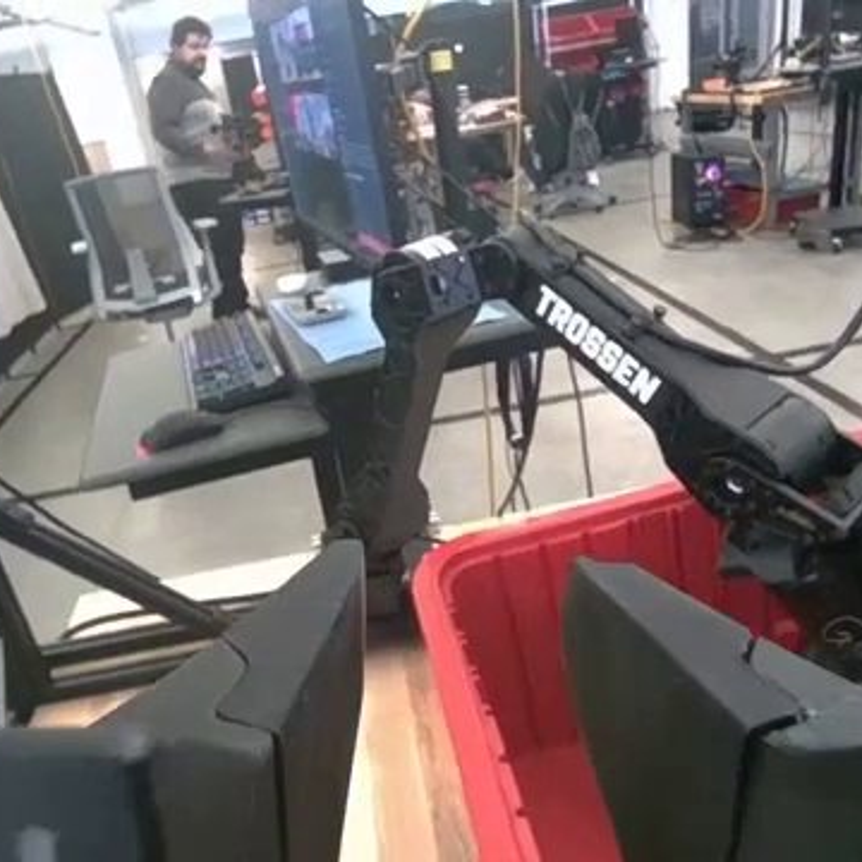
the bin at (489, 578) lateral side vs the fingertips	right
the bin at (489, 578) along-axis offset from the fingertips	37.7 cm
